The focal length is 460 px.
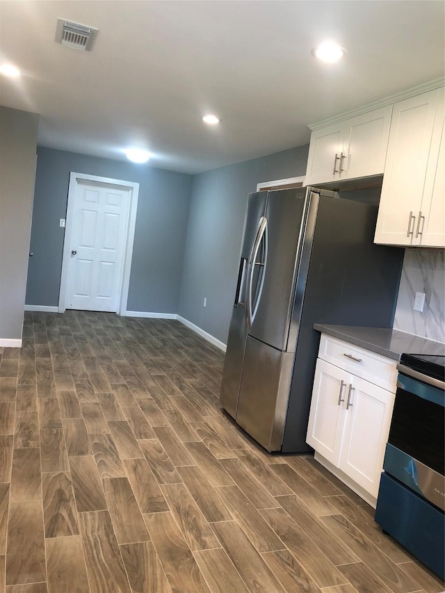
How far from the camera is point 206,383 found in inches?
167

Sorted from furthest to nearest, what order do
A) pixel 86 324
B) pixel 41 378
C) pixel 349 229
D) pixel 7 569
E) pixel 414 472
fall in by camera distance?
1. pixel 86 324
2. pixel 41 378
3. pixel 349 229
4. pixel 414 472
5. pixel 7 569

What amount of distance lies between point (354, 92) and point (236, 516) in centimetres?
251

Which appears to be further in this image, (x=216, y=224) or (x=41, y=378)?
(x=216, y=224)

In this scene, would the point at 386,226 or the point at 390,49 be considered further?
the point at 386,226

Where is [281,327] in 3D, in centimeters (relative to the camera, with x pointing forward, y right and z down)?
(289, 37, 20)

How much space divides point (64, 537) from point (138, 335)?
4.06 m

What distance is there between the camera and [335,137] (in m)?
3.28

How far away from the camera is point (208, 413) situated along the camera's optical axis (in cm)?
351

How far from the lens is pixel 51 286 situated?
6.64 metres

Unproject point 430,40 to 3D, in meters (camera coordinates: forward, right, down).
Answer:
(2.10, 0.96, -1.18)

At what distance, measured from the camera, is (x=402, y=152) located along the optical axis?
265cm

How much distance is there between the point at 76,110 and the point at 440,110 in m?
3.08

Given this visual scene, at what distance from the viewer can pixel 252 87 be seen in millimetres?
2949

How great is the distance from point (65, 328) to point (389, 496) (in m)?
4.59

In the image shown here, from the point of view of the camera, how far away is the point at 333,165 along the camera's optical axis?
10.7 feet

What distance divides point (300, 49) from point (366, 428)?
2012mm

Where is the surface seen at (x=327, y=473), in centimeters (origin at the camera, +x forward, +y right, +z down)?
(279, 65, 108)

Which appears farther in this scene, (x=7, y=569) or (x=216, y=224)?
(x=216, y=224)

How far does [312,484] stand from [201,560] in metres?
0.97

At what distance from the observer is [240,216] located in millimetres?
5559

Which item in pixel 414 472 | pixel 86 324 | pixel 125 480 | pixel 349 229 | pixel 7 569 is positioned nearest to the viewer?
pixel 7 569

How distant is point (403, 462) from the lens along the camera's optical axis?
210cm
